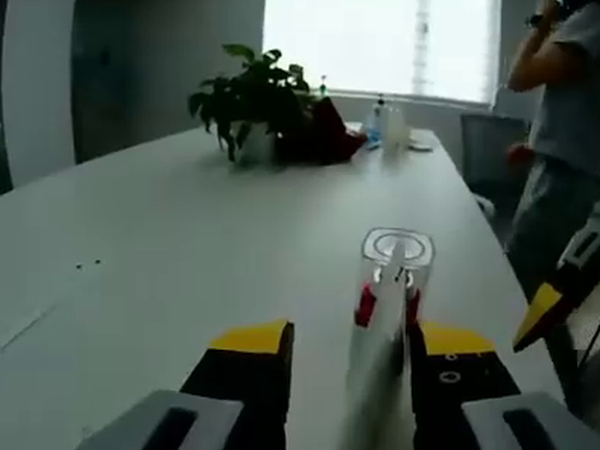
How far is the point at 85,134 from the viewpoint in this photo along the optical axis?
9.732 feet

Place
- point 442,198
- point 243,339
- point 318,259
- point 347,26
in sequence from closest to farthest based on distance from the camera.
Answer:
1. point 243,339
2. point 318,259
3. point 442,198
4. point 347,26

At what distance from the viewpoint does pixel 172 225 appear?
547mm

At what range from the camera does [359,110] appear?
2228 mm

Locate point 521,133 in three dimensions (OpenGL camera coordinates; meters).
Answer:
(1.113, 0.436, -1.296)

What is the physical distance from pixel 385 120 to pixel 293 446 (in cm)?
133.8

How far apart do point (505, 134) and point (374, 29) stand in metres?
1.290

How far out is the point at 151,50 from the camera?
2.433m

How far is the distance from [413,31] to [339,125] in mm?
1544

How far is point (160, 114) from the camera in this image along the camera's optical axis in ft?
8.736

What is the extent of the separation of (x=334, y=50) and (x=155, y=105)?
1704mm

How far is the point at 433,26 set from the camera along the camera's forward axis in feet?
6.029

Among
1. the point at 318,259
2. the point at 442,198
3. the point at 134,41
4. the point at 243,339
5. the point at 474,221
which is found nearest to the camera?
the point at 243,339

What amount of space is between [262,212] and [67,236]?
1.260ft

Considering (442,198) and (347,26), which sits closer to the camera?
(442,198)

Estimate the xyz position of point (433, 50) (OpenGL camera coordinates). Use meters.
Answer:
(0.940, 1.231, -1.914)

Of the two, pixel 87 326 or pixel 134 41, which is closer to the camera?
pixel 87 326

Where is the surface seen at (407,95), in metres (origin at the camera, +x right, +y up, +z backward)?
(0.774, 0.934, -2.106)

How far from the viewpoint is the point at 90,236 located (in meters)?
0.490

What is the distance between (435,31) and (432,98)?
50.9cm

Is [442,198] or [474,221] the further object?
[442,198]

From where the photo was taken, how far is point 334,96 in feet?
7.364

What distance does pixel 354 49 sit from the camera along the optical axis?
81.96 inches
